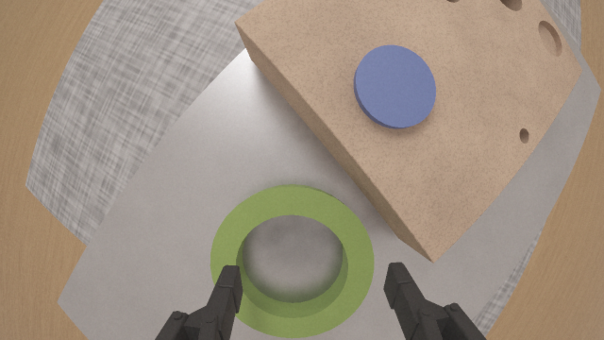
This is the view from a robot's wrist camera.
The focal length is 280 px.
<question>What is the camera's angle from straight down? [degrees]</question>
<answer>1</answer>
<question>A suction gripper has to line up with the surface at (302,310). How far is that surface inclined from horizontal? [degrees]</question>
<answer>90</answer>
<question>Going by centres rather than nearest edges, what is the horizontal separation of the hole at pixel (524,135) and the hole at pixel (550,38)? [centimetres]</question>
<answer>10</answer>
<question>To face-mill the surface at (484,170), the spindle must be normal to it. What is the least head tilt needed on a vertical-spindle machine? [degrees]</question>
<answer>0</answer>
